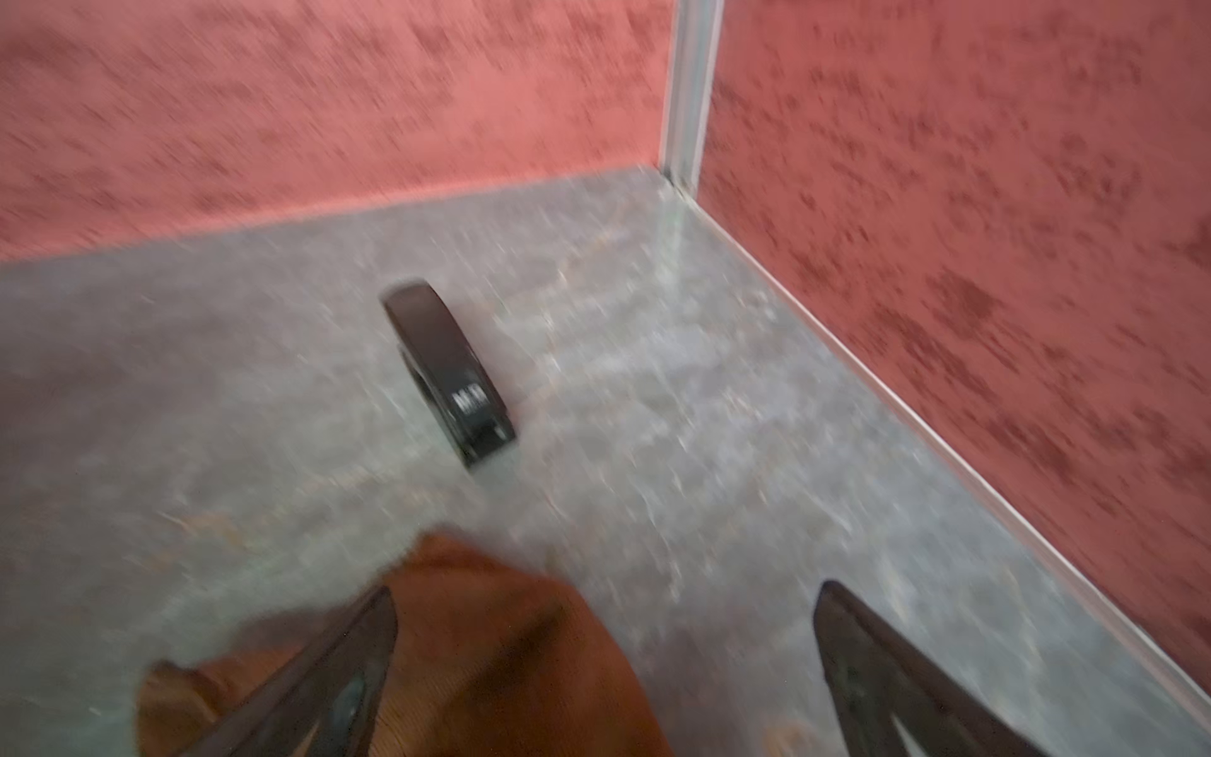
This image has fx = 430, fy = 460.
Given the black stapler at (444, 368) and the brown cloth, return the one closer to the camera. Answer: the brown cloth
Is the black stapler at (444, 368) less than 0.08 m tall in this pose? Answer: yes
